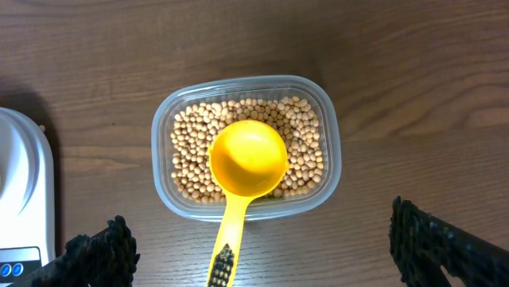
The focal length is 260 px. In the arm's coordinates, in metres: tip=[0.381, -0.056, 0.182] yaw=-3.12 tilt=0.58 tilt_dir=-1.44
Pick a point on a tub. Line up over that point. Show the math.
Tub: pixel (326, 120)
Going straight down, the gripper lands at: (262, 205)
Error right in the image ≈ 0.055 m
Error up in the image ≈ 0.071 m
Image right, in the arm's axes = (cos(yaw), sin(yaw)) = (cos(-3.12), sin(-3.12)) = (-1.000, -0.022)
Image up, in the arm's axes = (-sin(yaw), cos(yaw)) = (0.022, -1.000)
Move = error right × image right + error up × image up = 0.055 × (-1.000, -0.022) + 0.071 × (0.022, -1.000) = (-0.053, -0.072) m
Goal = tip + move = (0.381, -0.056) + (-0.053, -0.072) = (0.328, -0.128) m
Distance to move = √((-0.053)² + (-0.072)²) = 0.089 m
Already lined up (within 0.02 m)? 0.089 ≥ 0.02, so no
